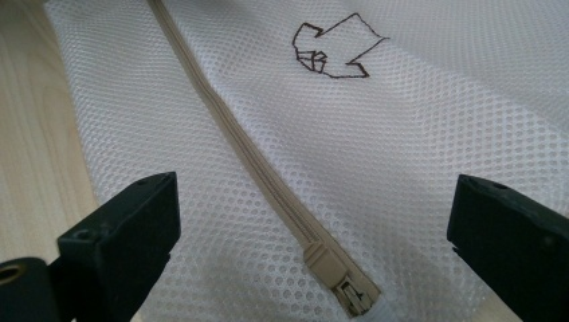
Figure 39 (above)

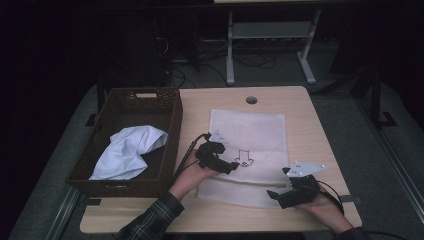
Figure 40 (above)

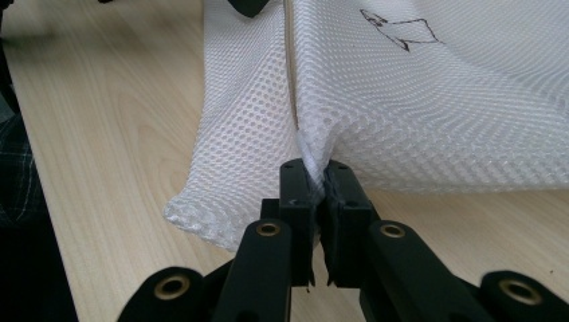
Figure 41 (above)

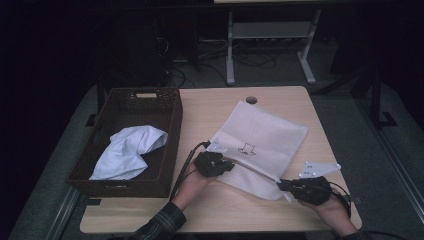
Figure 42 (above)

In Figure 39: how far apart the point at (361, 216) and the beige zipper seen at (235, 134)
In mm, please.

77 mm

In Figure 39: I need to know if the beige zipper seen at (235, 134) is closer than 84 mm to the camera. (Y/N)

N

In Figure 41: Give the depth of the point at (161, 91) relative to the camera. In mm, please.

222 mm

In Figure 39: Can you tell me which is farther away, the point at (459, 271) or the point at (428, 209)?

the point at (428, 209)

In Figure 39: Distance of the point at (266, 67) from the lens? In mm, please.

187 mm

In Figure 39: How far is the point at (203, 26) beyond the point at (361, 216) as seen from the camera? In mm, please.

80 mm

